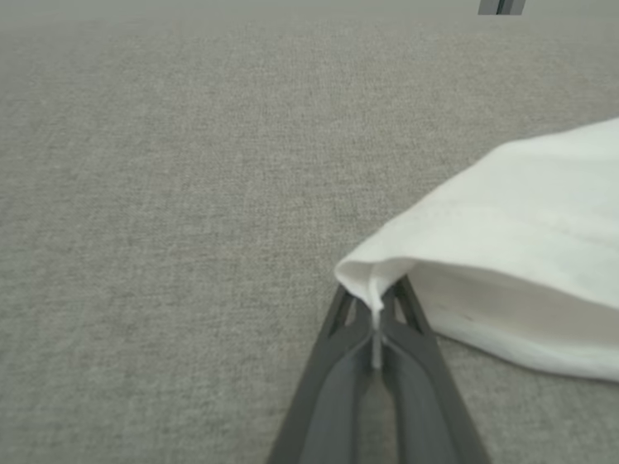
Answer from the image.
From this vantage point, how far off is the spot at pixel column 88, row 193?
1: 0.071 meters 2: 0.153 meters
2
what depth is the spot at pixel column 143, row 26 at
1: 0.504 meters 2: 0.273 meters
2
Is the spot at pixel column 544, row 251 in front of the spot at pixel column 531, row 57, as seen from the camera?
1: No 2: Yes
2
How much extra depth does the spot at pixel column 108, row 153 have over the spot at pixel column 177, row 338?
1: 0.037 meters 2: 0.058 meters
2
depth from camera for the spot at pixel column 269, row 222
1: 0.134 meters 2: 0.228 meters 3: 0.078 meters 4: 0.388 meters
1
